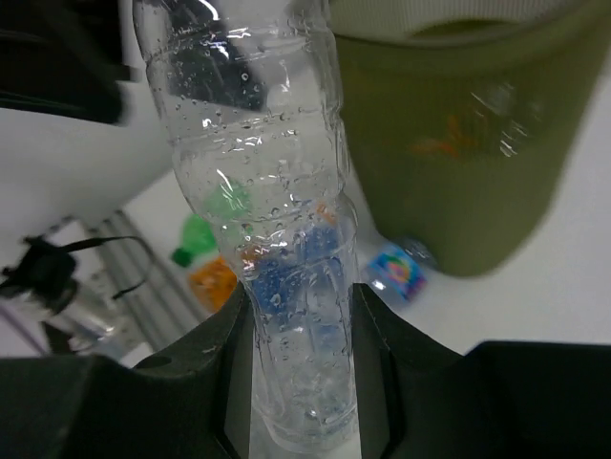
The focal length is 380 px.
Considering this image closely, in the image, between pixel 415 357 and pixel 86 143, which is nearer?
pixel 415 357

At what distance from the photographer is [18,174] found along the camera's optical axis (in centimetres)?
69.8

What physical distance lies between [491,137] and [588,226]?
23.6 cm

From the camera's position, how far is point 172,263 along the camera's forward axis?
0.61m

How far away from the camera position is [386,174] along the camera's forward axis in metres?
0.38

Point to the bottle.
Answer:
(277,220)

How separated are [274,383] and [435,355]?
0.08 m

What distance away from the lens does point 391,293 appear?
422 mm

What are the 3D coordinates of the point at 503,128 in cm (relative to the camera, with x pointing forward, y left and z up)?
(27.9, -14.6, 7.5)

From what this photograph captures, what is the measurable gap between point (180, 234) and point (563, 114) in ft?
1.65

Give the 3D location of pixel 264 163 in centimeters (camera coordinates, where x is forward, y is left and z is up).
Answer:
(11.1, 1.2, 1.9)

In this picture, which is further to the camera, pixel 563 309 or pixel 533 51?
pixel 563 309

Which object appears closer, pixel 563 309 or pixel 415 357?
pixel 415 357

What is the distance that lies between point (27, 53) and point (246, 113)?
0.10 metres

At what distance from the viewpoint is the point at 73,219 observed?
78.3 cm

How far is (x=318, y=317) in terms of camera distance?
0.443 ft

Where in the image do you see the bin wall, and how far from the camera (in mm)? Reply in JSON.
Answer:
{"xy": [458, 143], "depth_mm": 294}

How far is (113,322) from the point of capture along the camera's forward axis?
0.55 metres

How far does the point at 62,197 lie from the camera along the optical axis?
765mm
